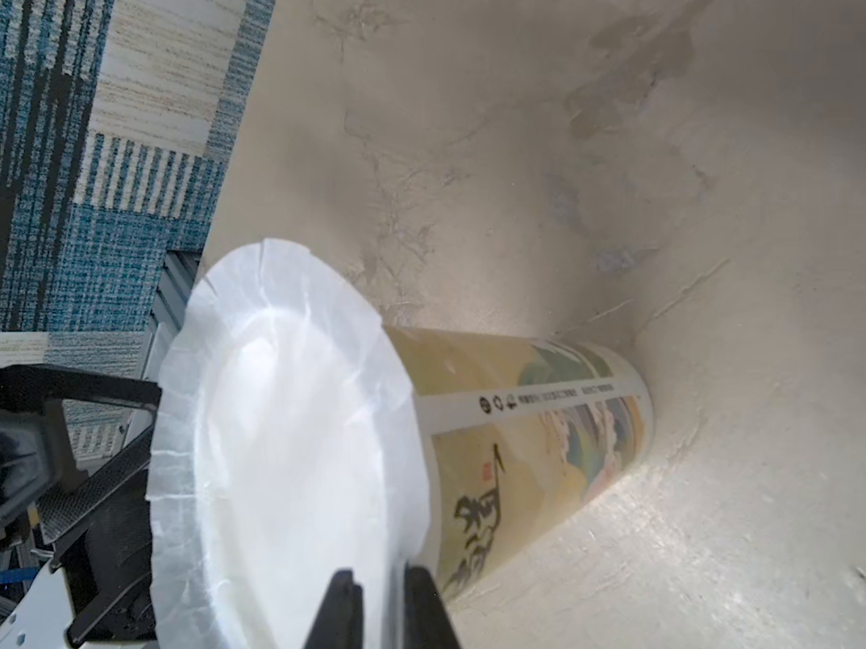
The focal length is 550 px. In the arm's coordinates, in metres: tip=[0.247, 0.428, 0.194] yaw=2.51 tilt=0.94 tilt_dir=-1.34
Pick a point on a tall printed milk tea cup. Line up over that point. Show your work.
Tall printed milk tea cup: pixel (529, 430)
Where the gripper would land: (709, 463)
Offset right in the picture ≈ -0.014 m
Offset up in the picture ≈ 0.021 m
Picture right, in the arm's axes = (cos(yaw), sin(yaw)) = (cos(2.51), sin(2.51)) = (-0.807, 0.590)
Picture up, in the arm's axes = (-sin(yaw), cos(yaw)) = (-0.590, -0.807)
Move = offset right × picture right + offset up × picture up = -0.014 × (-0.807, 0.590) + 0.021 × (-0.590, -0.807) = (-0.001, -0.025) m
Target = tip + move = (0.247, 0.428) + (-0.001, -0.025) = (0.246, 0.403) m
Distance to move = √((-0.001)² + (-0.025)²) = 0.025 m
Already lined up (within 0.02 m)? 0.025 ≥ 0.02, so no
